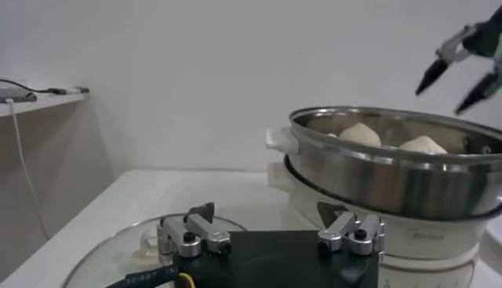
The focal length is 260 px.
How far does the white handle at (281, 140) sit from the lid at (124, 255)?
30.8cm
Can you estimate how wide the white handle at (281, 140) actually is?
4.4cm
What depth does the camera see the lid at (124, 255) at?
40.7cm
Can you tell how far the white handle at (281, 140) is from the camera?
36.6cm
